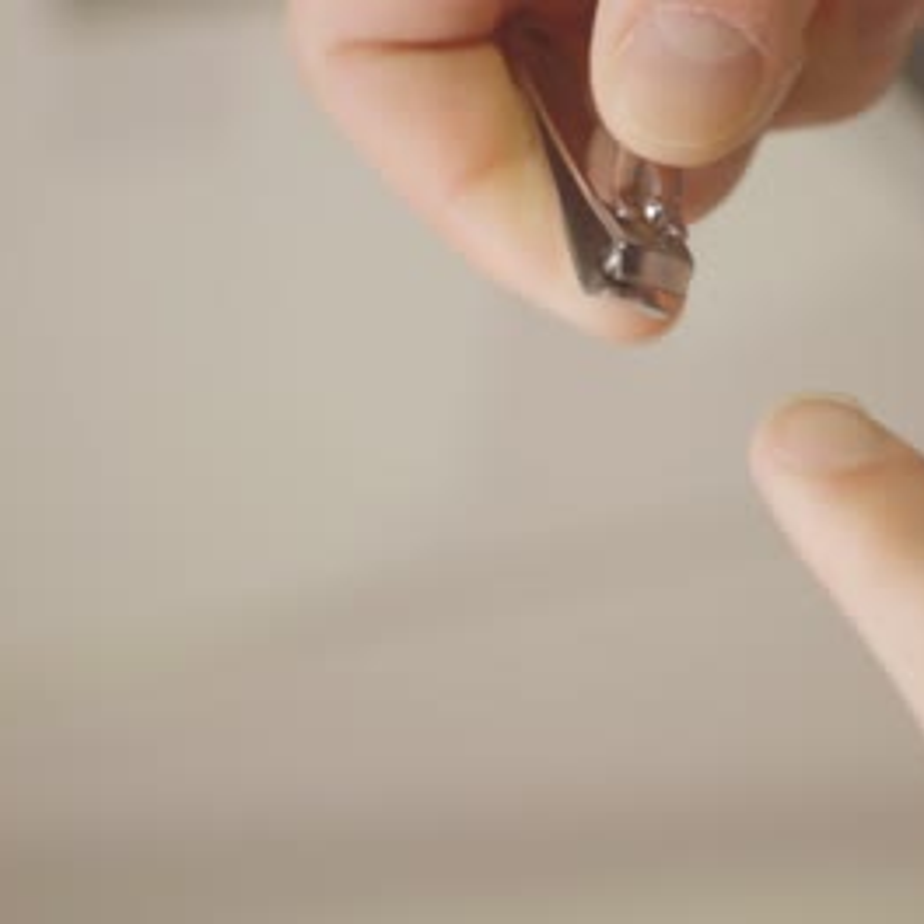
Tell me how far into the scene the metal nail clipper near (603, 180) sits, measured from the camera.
About 27.9 centimetres.
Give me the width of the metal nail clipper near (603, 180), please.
About 1.1 centimetres.
